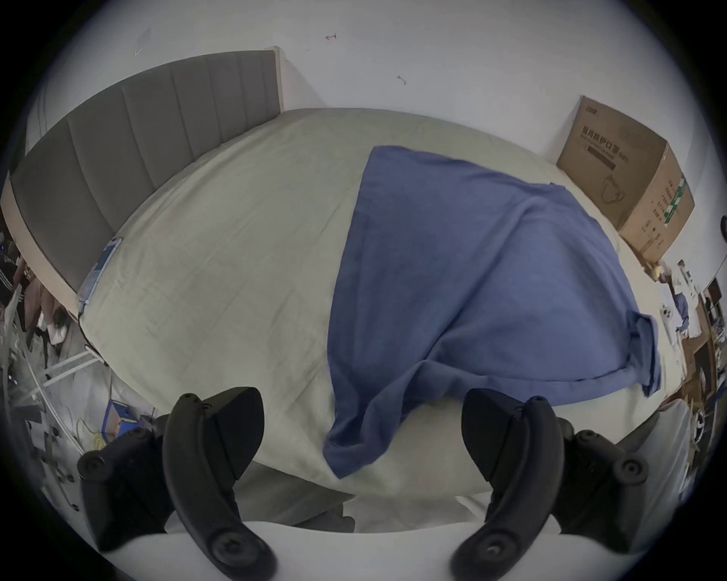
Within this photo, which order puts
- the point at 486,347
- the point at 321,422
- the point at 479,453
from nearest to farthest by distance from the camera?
the point at 479,453, the point at 321,422, the point at 486,347

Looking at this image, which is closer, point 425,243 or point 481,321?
point 481,321

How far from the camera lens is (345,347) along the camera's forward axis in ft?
0.510

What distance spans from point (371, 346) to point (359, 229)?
135mm

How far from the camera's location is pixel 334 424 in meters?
0.124

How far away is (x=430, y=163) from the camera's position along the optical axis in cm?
36.4

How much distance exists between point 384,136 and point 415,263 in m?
0.453

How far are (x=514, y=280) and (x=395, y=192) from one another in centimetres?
19.8

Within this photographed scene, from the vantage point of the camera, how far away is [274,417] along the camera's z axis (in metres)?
0.125

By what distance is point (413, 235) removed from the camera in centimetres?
23.3

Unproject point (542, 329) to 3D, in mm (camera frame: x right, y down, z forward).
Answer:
(180, 39, 167)

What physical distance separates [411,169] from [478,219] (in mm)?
160

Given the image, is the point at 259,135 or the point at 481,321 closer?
the point at 481,321

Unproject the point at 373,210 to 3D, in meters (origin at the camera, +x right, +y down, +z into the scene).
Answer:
(0.012, -0.101, 0.257)

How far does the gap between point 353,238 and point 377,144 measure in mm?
341

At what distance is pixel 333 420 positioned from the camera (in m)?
0.128

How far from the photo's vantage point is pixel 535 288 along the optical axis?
19.8 centimetres

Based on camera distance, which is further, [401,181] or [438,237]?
[401,181]

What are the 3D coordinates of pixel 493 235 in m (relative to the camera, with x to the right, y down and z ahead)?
(0.173, -0.076, 0.249)

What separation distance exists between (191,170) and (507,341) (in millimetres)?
709

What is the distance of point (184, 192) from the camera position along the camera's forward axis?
0.977 ft

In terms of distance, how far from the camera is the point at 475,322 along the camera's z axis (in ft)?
0.560

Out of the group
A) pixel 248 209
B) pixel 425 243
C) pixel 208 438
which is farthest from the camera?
pixel 248 209
